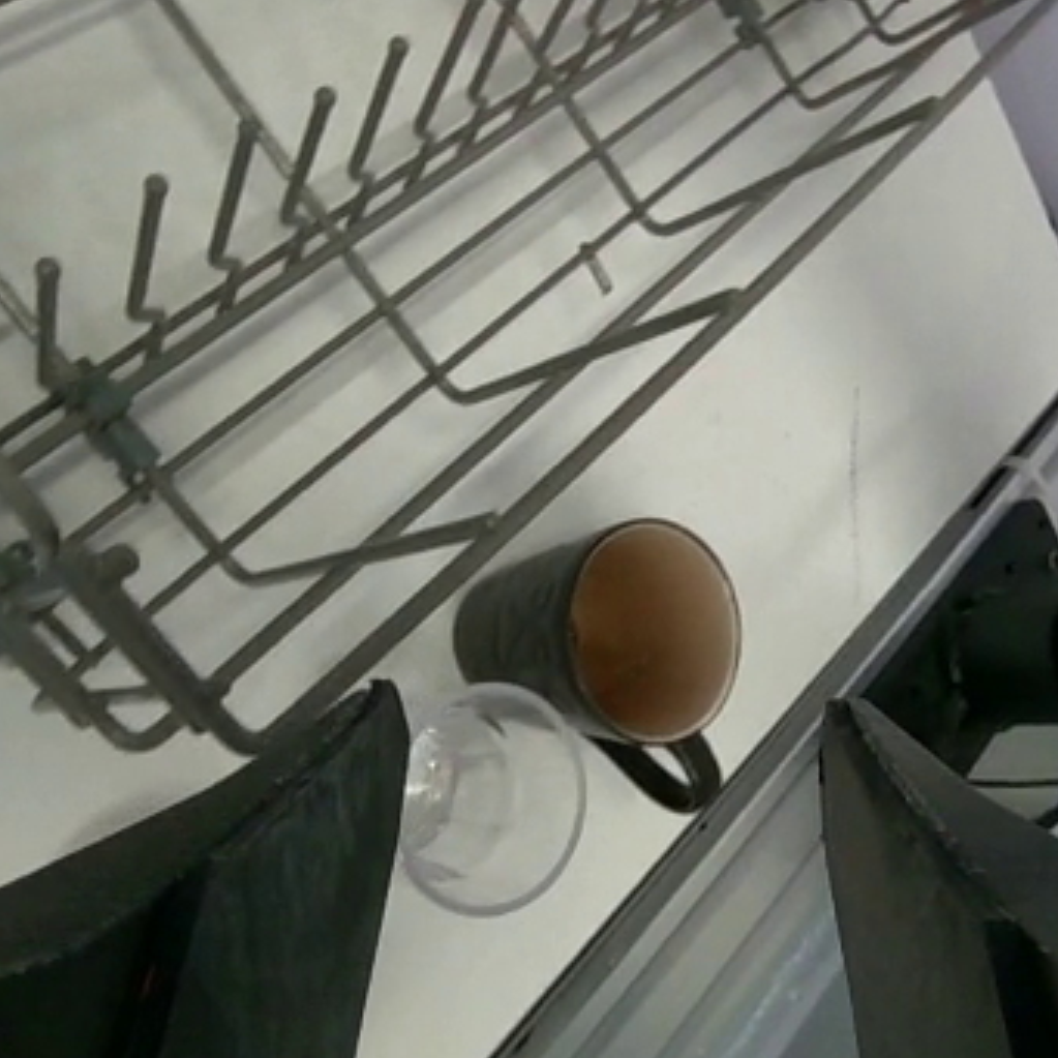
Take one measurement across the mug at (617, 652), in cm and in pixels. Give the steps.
Real size ≈ 7.1 cm
Opposite edges: (573, 722), (694, 534)
Size in the image = √((694 - 573)² + (722 - 534)²) = 224 px
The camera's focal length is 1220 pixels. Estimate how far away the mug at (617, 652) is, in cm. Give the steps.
Distance from the camera = focal length × real size / size in the image = 1220 × 7.1 / 224 = 38.7 cm
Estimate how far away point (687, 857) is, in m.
0.473
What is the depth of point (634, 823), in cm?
45.8
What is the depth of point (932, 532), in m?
0.594
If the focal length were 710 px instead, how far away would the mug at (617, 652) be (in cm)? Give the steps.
Distance from the camera = focal length × real size / size in the image = 710 × 7.1 / 224 = 22.5 cm
